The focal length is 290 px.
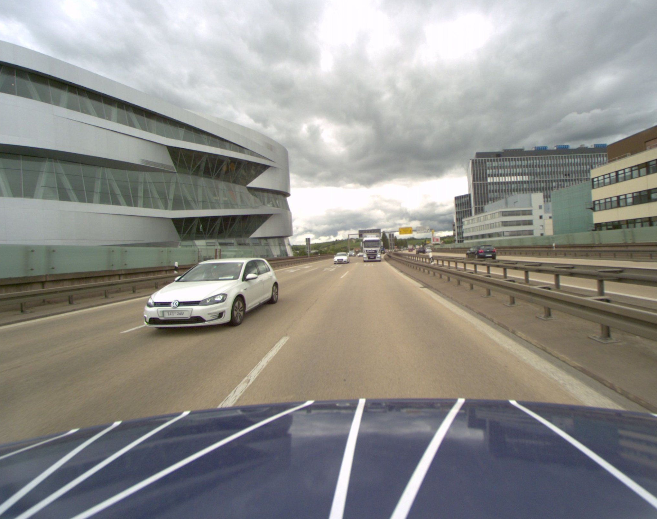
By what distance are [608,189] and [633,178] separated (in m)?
4.75

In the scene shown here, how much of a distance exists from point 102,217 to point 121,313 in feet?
171

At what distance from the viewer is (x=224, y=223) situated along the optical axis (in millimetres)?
72521

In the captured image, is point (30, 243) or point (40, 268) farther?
point (30, 243)

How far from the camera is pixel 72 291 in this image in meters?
10.6

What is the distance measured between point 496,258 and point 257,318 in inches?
866

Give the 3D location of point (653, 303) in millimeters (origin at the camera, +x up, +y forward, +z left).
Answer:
(-987, 5628, -7141)

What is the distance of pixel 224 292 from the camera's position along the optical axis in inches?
258

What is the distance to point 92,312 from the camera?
10442 mm

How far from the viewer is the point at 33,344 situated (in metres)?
6.86

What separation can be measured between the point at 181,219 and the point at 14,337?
60.3 m

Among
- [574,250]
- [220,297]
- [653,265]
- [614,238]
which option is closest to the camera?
[220,297]

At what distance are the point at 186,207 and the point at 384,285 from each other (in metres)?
59.9

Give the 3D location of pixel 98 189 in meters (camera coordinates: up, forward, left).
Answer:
(11.34, 52.22, 36.72)

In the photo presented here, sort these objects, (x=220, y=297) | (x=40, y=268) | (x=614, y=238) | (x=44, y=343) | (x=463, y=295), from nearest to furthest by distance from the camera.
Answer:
(x=220, y=297), (x=44, y=343), (x=463, y=295), (x=40, y=268), (x=614, y=238)

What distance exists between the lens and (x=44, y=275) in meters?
11.2

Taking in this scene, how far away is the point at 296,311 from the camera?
853cm

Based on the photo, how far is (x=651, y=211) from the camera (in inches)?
1522

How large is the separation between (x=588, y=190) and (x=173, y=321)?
8212 cm

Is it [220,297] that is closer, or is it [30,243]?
[220,297]

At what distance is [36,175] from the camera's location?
47.3 metres

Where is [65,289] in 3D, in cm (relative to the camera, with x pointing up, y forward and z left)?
(-106, 1184, 934)

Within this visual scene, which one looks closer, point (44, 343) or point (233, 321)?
point (233, 321)
